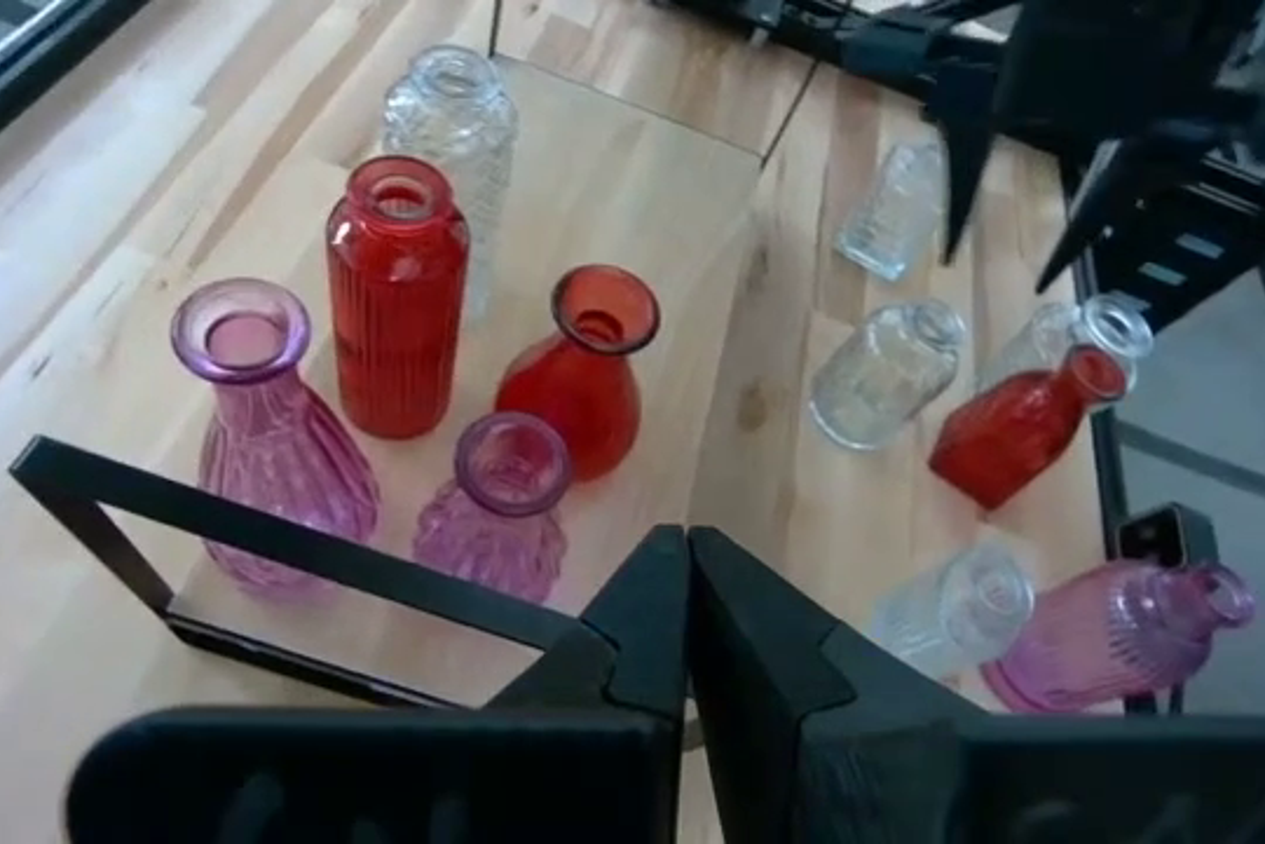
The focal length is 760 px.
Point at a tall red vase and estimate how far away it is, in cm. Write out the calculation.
Position in the image: (397, 230)
Opposite edges: (331, 297), (462, 297)
Apparent size = 462 − 331 = 131 px
Real size ≈ 4.8 cm
Depth = focal length × real size / apparent size = 760 × 4.8 / 131 = 27.8 cm
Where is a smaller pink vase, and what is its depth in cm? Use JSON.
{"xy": [490, 540], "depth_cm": 25.7}
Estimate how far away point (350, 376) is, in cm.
31.9
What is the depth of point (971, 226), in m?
0.63
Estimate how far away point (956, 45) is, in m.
0.32
